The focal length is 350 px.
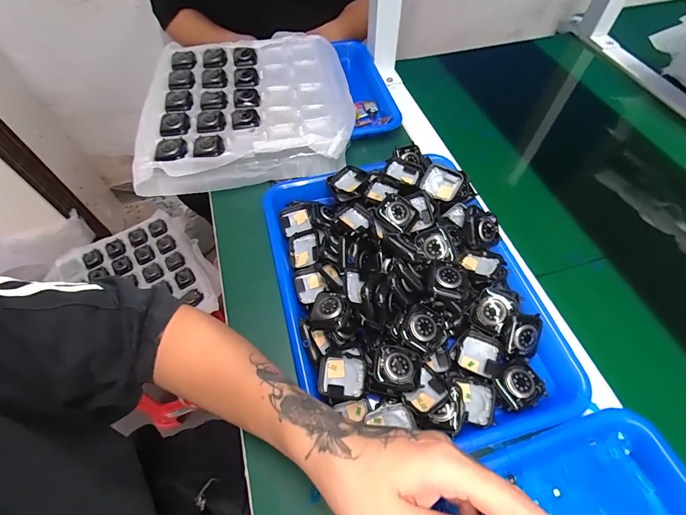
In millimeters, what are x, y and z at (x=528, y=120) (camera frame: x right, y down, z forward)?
(428, -316, 808)

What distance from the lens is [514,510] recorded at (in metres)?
0.182

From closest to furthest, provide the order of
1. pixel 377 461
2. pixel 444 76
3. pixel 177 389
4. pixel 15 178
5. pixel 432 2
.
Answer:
pixel 377 461 < pixel 177 389 < pixel 444 76 < pixel 15 178 < pixel 432 2

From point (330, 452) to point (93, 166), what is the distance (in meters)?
1.350

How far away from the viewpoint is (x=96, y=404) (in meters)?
0.290

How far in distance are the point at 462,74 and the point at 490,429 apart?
0.661 m

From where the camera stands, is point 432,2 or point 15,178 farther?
point 432,2

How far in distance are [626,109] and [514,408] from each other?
69.8cm

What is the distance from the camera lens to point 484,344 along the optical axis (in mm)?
337

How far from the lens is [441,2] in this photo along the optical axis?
1050mm

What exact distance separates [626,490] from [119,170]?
5.048 ft

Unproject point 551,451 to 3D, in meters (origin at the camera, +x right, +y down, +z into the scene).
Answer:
(0.171, 0.159, 0.287)

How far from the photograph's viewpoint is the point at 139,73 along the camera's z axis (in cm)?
105.9

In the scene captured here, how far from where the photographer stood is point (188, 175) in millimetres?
434

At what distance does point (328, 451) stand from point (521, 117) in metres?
0.845

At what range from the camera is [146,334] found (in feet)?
1.009

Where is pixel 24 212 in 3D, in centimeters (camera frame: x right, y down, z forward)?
(-86.6, -12.2, 94.9)

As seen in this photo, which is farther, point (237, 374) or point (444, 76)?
point (444, 76)

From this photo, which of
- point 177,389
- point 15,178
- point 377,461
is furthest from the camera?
point 15,178

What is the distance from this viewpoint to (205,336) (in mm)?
302

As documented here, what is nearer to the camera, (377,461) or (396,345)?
(377,461)

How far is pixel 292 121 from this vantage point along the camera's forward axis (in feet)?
1.586

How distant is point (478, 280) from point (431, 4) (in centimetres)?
103.9
